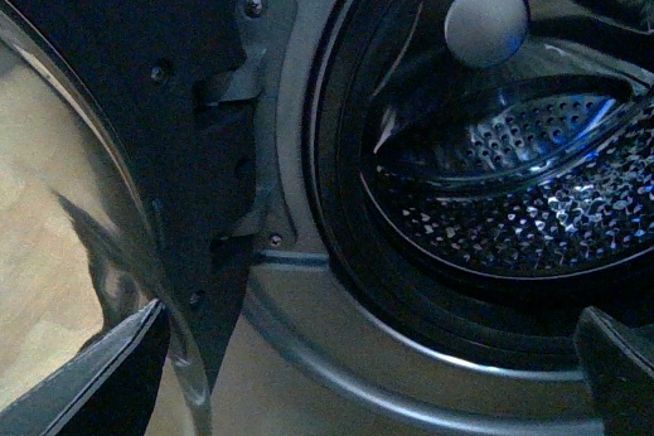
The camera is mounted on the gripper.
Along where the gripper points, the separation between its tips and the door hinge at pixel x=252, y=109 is 20 cm.
